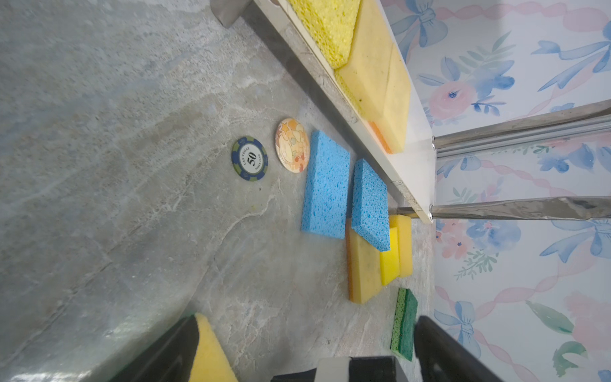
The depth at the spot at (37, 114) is 12.1cm.
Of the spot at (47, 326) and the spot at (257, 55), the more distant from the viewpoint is the spot at (257, 55).
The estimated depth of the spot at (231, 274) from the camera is 19.4cm.
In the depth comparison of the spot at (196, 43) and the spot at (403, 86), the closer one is the spot at (196, 43).
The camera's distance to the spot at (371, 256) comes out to 34.6cm.
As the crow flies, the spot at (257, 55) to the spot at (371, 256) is 29.2cm.
